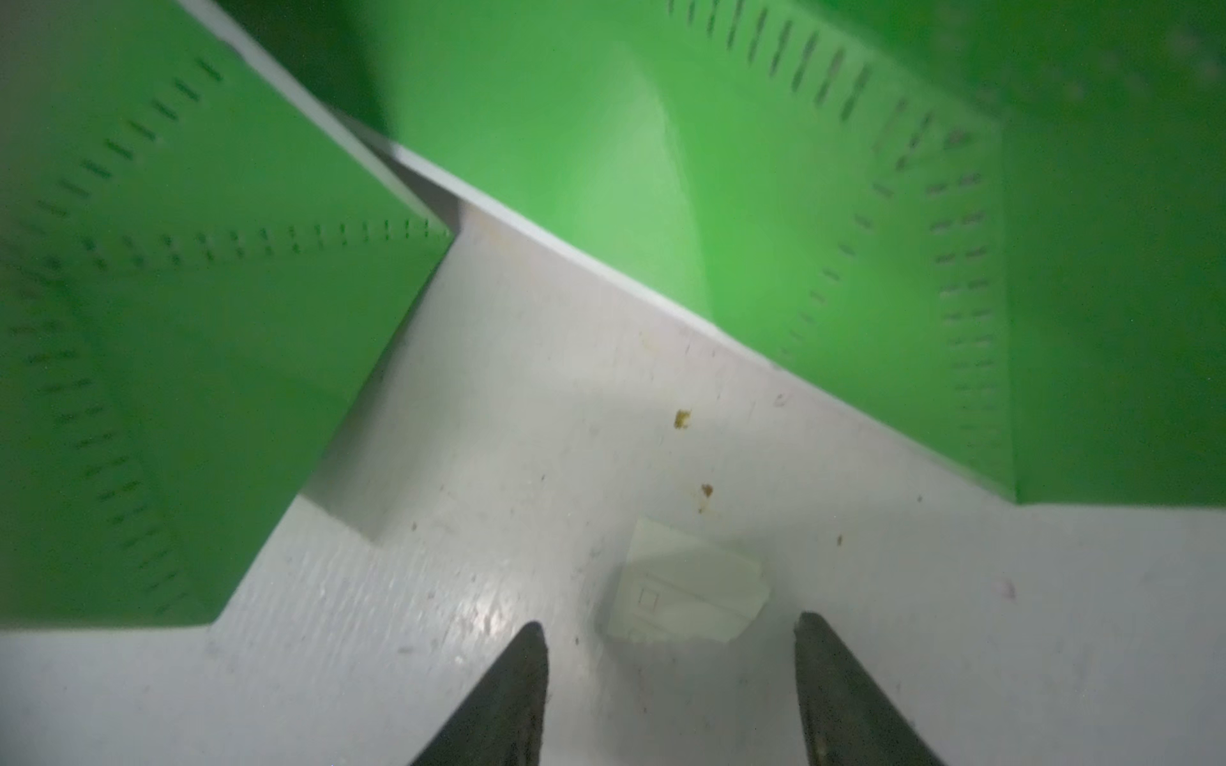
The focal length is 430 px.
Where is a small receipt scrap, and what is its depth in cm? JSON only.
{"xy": [690, 588], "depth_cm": 10.4}
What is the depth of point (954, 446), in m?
0.088
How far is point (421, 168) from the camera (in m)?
0.102
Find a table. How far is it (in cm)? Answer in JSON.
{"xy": [465, 465], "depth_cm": 12.1}
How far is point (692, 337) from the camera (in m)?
0.111
